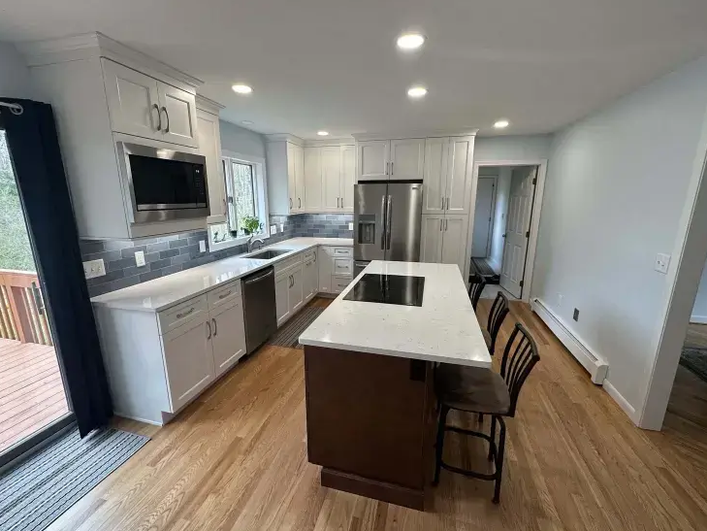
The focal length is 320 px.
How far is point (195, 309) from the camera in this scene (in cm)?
231

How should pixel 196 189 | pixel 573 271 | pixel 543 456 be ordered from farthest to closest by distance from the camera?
pixel 573 271, pixel 196 189, pixel 543 456

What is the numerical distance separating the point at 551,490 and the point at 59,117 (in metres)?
3.53

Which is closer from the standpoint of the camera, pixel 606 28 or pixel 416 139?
pixel 606 28

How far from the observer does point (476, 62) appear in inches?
79.2

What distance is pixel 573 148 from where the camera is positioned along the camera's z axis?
3648 millimetres

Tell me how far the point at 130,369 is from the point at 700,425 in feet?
13.2

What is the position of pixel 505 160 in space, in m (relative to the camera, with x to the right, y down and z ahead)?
(2.15, -1.48, 4.53)

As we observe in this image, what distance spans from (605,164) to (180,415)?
4151 mm

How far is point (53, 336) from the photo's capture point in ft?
6.45

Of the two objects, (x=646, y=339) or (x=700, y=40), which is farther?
(x=646, y=339)

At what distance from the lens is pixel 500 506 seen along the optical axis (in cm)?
165

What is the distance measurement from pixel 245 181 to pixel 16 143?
2.66 meters

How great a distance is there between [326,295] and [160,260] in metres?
2.64

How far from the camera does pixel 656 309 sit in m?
2.19

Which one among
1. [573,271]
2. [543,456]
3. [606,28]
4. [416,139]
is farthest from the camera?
[416,139]

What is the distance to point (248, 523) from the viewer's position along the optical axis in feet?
5.06

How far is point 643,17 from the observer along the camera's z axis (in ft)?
4.99

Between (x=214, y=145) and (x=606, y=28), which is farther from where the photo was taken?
(x=214, y=145)

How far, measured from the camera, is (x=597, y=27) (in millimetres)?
1603

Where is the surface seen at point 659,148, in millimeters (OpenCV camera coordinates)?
(2126, -815, 2248)

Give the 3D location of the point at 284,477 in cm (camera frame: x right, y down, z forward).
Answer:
(-40, 122, 181)

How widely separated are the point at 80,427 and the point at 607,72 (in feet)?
13.9
